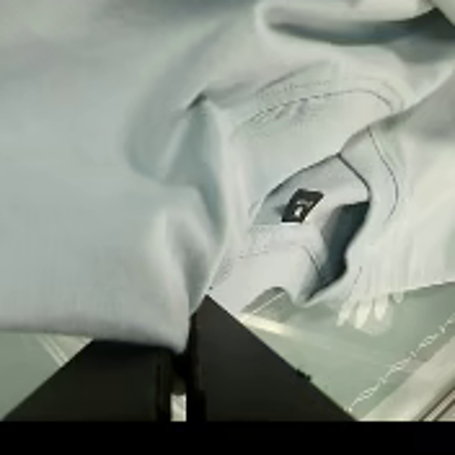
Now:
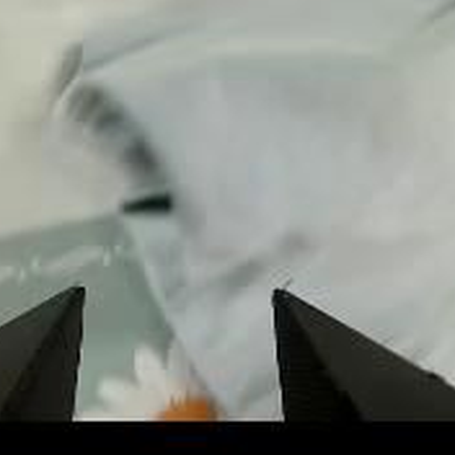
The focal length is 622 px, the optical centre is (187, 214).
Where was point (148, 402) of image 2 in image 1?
out of view
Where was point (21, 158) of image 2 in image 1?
out of view
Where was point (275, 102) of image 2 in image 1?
out of view
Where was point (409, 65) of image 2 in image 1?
out of view
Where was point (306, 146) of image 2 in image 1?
out of view
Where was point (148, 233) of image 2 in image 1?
out of view
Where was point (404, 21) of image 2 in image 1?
out of view
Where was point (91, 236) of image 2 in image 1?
out of view
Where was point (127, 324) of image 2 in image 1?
out of view
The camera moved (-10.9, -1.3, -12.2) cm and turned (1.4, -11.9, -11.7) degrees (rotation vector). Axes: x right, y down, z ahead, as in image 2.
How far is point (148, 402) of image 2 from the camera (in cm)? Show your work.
In image 1: out of view, so can't triangulate
Estimated depth ≈ 30.1 cm
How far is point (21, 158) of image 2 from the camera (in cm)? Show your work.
In image 1: out of view, so can't triangulate
Estimated depth ≈ 22.5 cm
